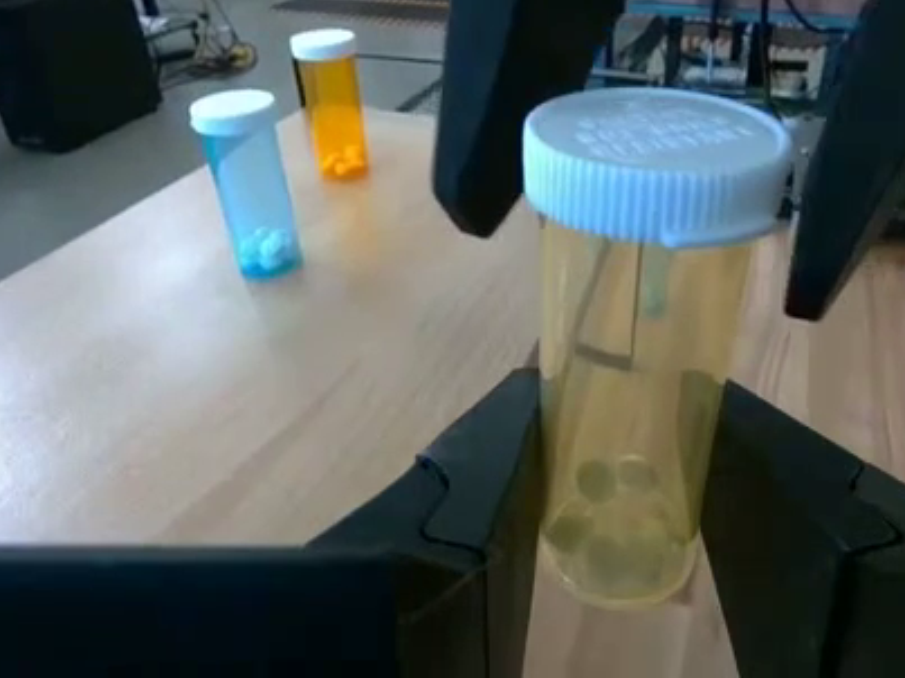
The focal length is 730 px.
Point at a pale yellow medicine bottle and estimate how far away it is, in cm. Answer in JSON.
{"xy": [623, 398], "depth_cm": 8.3}
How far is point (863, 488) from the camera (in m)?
0.07
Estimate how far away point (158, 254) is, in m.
0.27
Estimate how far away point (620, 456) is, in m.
0.09
